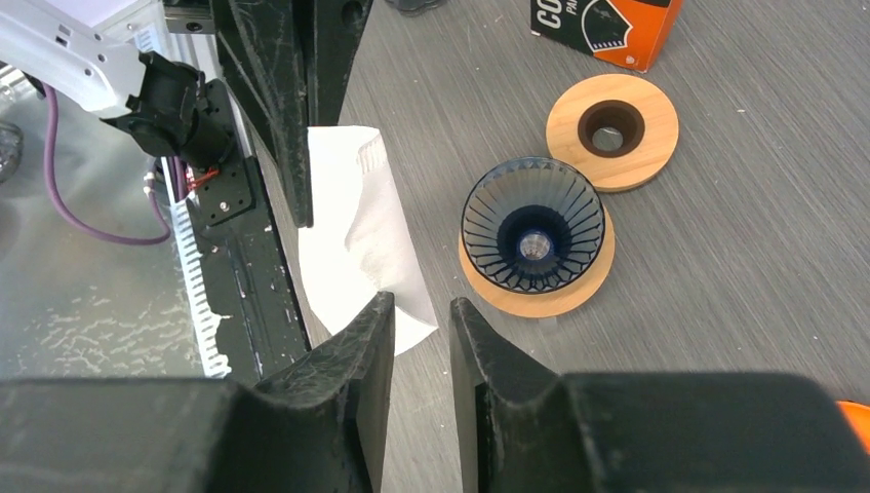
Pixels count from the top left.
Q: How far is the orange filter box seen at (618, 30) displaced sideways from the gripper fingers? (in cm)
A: Right by 18.4 cm
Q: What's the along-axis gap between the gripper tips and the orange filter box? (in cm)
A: 34.8 cm
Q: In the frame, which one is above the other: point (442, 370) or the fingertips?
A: The fingertips
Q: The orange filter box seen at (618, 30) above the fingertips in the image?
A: Yes
